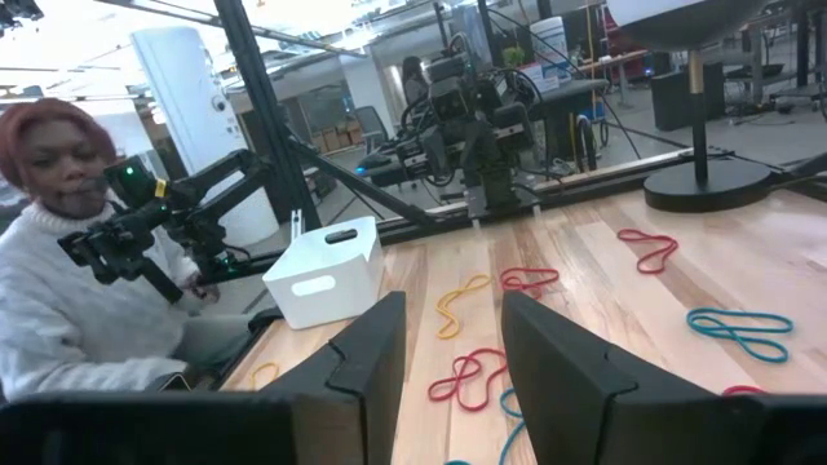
Q1. how far sideways is the white bin @ <323, 279> from the tool tip
In cm, please.
A1. It's 12.6cm to the left.

Q2. Measured only along the gripper's pointing direction, how far away from the fingertips is the white bin @ <323, 279> (cm)?
A2. The white bin @ <323, 279> is 37.9cm ahead.

